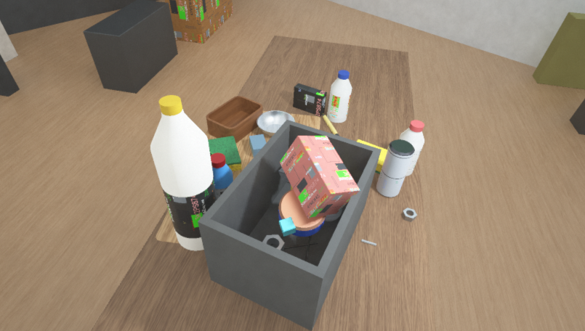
Prompt: Can you tell how far the bowl at pixel x=272, y=121 is from the camera?
Response: The estimated depth of the bowl at pixel x=272, y=121 from the camera is 38.5 inches.

Prompt: Now find how far the bowl at pixel x=272, y=121 is from the nut at pixel x=408, y=217.
Response: In the real scene, the nut at pixel x=408, y=217 and the bowl at pixel x=272, y=121 are separated by 17.9 inches, point to point.

Prompt: Need to know if the bottle at pixel x=183, y=170 is further from the camera than the nut at pixel x=408, y=217. Return a boolean.
Response: False

